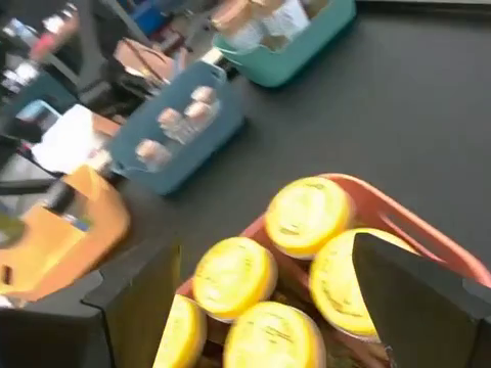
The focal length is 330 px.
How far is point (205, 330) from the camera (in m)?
0.195
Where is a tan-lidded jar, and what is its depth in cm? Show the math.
Location: (235, 25)
Opposite edges: (222, 33), (252, 18)
Apparent size = sqrt((252 - 222)**2 + (33 - 18)**2) = 34 px
Actual size ~ 4.8 cm
Depth = focal length * actual size / apparent size = 330 * 4.8 / 34 = 46.6 cm
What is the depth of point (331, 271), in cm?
15.8
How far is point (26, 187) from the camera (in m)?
0.555
